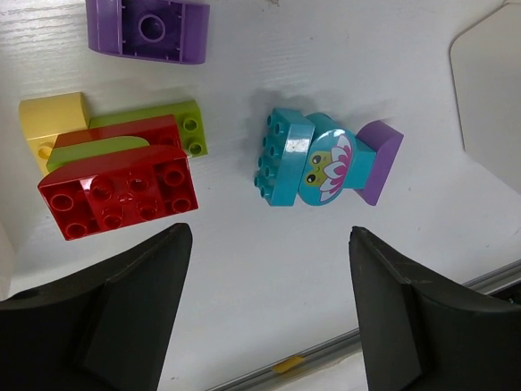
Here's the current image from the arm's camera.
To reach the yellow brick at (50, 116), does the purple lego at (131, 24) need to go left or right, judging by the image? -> left
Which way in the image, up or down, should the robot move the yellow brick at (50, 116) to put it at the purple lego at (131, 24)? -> up
